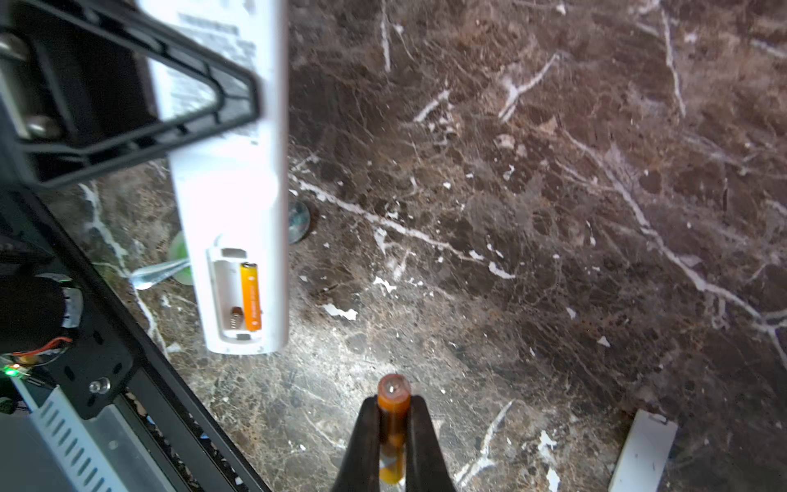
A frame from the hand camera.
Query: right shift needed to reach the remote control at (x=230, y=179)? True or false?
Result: False.
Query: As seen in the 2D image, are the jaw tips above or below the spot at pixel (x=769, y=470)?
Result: Above.
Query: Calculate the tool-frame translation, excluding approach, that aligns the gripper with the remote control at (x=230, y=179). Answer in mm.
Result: 71mm left; 60mm up.
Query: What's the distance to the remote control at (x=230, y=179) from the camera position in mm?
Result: 125mm.
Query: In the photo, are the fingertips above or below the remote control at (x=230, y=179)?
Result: Below.
